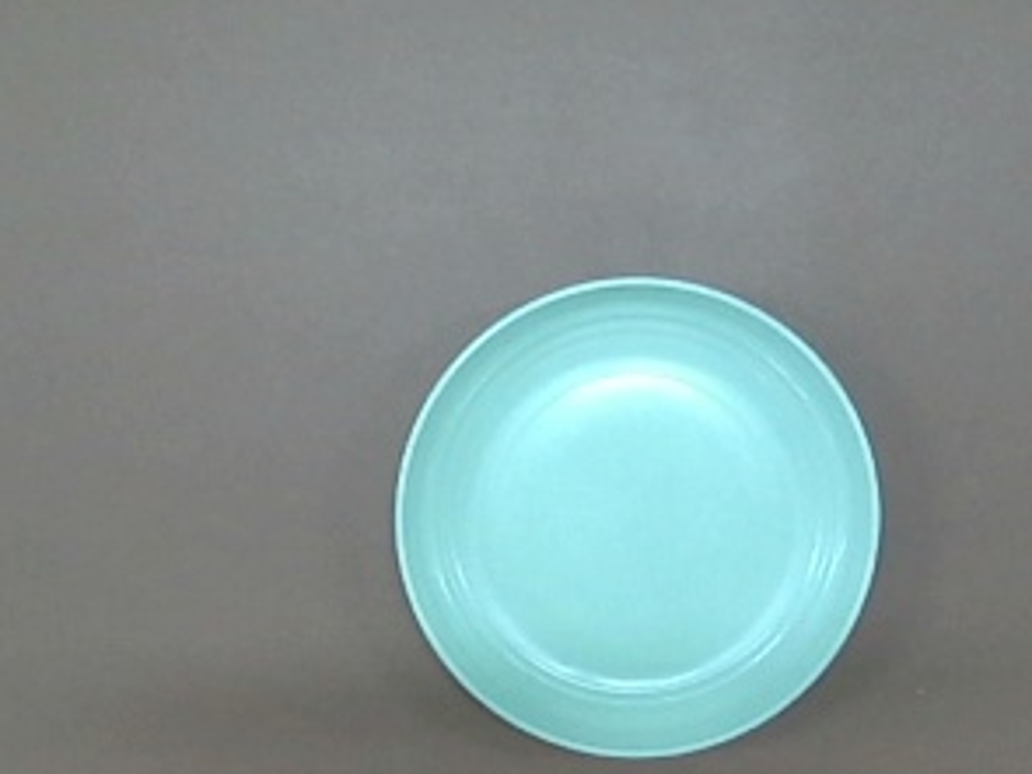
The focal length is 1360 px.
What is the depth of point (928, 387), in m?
0.570
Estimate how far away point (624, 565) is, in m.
0.572
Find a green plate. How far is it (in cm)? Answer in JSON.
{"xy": [638, 520], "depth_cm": 57.0}
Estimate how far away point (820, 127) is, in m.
0.559
